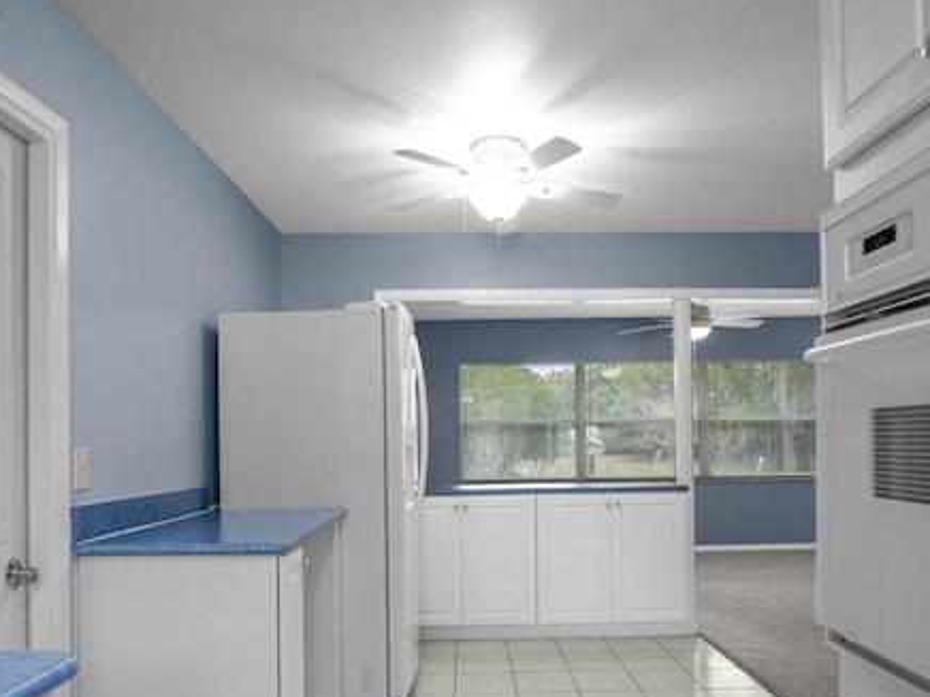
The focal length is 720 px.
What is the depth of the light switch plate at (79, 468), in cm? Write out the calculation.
Endpoints: (80, 445), (81, 492)
Actual size: about 14.0 cm
Size in the image = sqrt((81 - 80)^2 + (492 - 445)^2) = 47 px
Distance from the camera = focal length * actual size / size in the image = 720 * 14.0 / 47 = 214.5 cm
